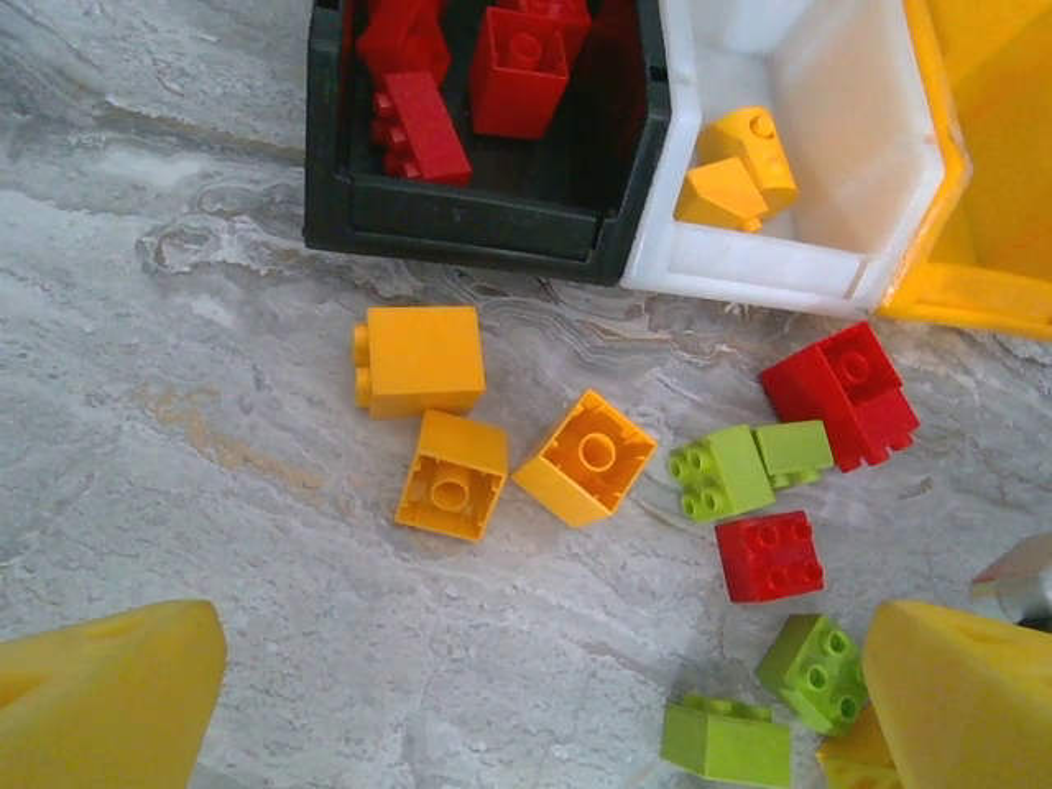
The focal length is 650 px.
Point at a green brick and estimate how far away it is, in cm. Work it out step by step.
Location: (812, 664)
Endpoints: (789, 705), (852, 639)
Span in pixels = sqrt((852 - 789)**2 + (705 - 639)**2) = 91 px
True span ~ 3.4 cm
Distance = focal length * true span / span in pixels = 650 * 3.4 / 91 = 24.3 cm
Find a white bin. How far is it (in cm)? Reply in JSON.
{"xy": [830, 64], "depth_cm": 31.2}
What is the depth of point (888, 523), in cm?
29.3
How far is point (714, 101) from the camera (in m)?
0.339
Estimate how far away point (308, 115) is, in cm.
20.2
